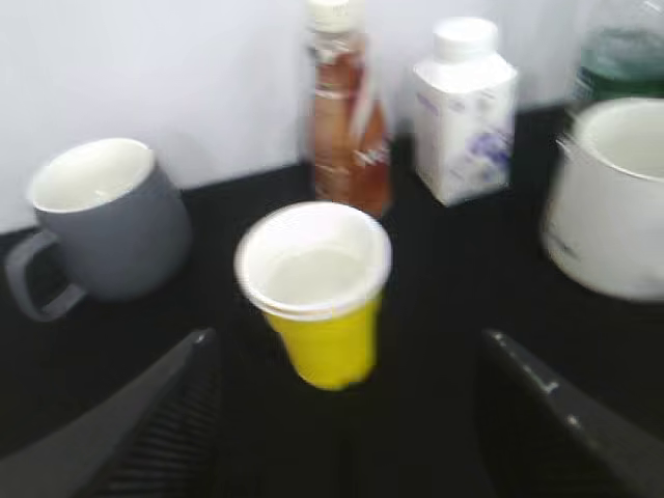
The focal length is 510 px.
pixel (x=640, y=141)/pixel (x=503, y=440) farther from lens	Pixel (x=640, y=141)
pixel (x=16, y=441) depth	28.2 centimetres
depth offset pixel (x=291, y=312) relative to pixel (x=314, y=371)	-4.7 centimetres
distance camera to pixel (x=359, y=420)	26.5 centimetres
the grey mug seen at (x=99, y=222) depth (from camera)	30.4 centimetres
